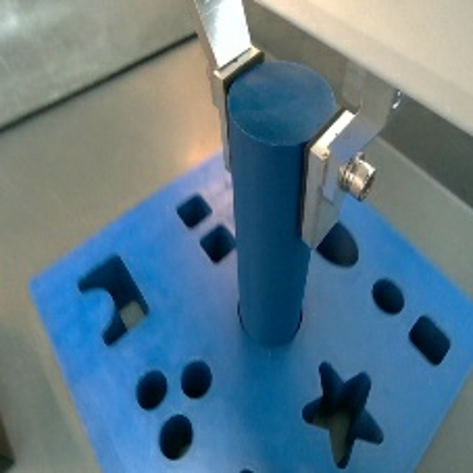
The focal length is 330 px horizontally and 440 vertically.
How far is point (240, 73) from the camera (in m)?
0.126
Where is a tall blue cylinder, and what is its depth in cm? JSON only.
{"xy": [276, 109], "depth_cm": 11.6}
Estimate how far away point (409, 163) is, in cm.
36.4
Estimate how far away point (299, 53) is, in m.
0.458
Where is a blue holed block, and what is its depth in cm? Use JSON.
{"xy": [184, 415], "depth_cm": 18.4}
